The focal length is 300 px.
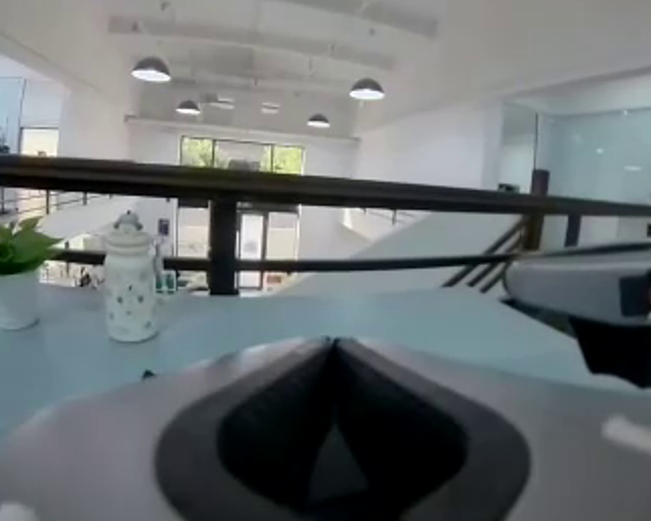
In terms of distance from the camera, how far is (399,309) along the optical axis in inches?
26.97

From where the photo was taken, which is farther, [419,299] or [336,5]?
[336,5]

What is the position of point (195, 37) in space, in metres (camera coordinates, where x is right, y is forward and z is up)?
(-2.113, 3.732, 3.432)

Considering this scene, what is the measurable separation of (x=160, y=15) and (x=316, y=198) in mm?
5055

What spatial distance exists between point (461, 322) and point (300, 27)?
16.558 feet

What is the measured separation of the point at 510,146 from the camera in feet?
13.675

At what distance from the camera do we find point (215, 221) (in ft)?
2.367

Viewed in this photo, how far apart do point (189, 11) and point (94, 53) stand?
1.750m

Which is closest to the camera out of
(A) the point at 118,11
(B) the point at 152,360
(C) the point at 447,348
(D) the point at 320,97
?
(B) the point at 152,360

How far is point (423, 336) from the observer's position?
0.575 metres

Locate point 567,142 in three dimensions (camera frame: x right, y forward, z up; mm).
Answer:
(3951, 3914, 1712)

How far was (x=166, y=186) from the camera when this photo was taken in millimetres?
652

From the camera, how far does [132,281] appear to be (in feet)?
1.392

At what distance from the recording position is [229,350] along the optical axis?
0.480 meters

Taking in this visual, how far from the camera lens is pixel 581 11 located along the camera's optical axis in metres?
2.125

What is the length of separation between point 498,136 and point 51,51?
20.727ft

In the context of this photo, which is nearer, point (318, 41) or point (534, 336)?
point (534, 336)

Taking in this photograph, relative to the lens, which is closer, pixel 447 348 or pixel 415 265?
pixel 447 348

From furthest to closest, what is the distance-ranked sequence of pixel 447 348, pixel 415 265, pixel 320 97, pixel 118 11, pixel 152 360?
pixel 320 97 → pixel 118 11 → pixel 415 265 → pixel 447 348 → pixel 152 360

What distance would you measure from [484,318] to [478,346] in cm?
13.8

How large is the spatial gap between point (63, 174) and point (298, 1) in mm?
4301

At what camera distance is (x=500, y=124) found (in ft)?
12.042

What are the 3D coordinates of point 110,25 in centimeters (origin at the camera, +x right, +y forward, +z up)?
(-354.4, 330.5, 357.5)
